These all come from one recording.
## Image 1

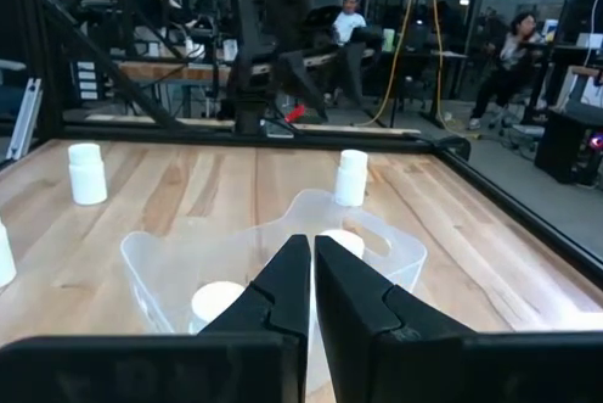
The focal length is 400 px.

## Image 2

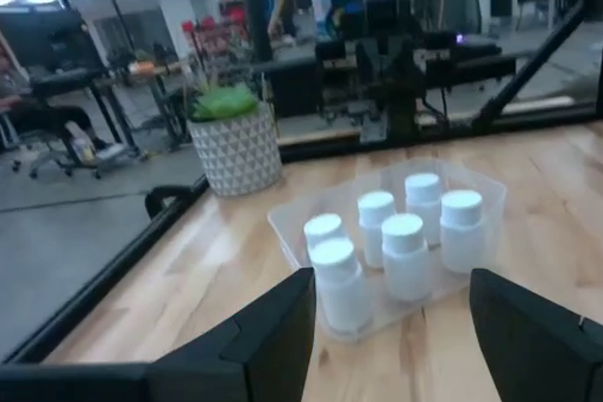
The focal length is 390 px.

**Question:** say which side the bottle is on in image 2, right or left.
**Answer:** Right.

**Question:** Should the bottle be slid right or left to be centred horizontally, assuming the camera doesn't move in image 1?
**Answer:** Right.

